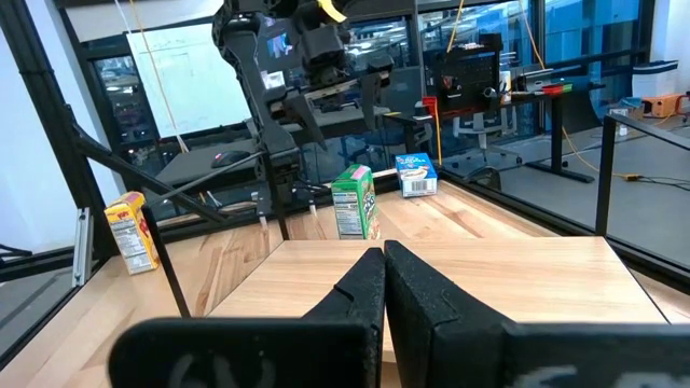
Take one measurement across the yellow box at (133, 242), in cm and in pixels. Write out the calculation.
Physical size ~ 13.3 cm
Endpoints: (122, 195), (141, 272)
Size in pixels = sqrt((141 - 122)**2 + (272 - 195)**2) = 79 px
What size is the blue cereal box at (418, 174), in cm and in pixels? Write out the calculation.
Physical size ~ 7.4 cm
Endpoints: (399, 177), (435, 172)
Size in pixels = sqrt((435 - 399)**2 + (177 - 172)**2) = 36 px
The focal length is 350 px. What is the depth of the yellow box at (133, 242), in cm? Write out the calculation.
Distance = focal length * physical size / size in pixels = 350 * 13.3 / 79 = 58.9 cm
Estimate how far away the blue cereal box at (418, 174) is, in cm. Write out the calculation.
Distance = focal length * physical size / size in pixels = 350 * 7.4 / 36 = 71.9 cm
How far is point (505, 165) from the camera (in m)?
3.489
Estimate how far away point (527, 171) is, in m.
3.398
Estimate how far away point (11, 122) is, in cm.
247.6
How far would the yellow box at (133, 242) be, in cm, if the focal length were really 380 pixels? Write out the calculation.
Distance = focal length * physical size / size in pixels = 380 * 13.3 / 79 = 64.0 cm
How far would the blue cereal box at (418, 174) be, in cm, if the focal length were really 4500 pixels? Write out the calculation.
Distance = focal length * physical size / size in pixels = 4500 * 7.4 / 36 = 925.0 cm
